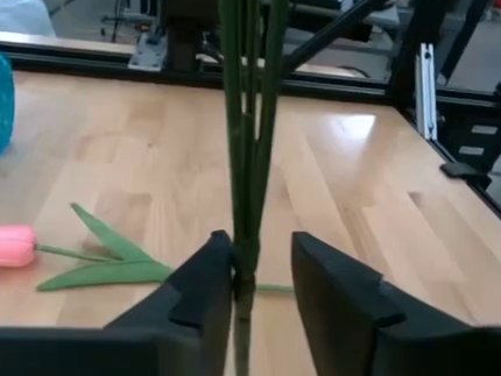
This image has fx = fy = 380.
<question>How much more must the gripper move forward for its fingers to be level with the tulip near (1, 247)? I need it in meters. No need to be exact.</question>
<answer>0.14 m.</answer>
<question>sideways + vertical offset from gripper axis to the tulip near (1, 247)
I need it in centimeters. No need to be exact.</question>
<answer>Left 17 cm, down 7 cm.</answer>
